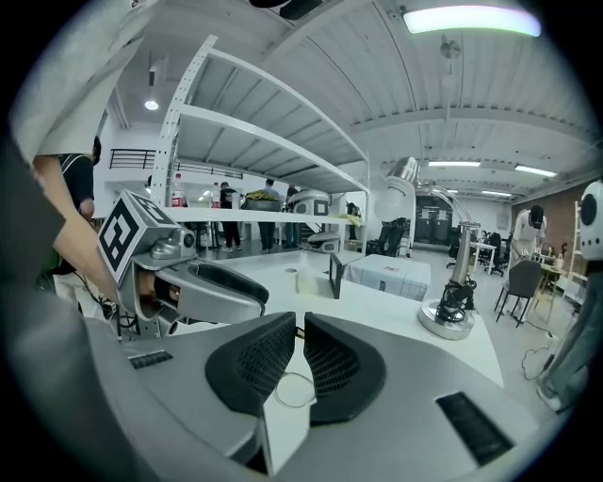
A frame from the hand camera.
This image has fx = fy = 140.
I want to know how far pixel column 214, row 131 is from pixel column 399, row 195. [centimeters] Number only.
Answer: 84.0
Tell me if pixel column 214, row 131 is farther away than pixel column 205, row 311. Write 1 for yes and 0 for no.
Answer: 1
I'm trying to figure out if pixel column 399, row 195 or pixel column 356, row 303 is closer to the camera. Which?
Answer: pixel column 399, row 195
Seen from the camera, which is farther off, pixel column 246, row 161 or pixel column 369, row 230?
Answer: pixel column 369, row 230
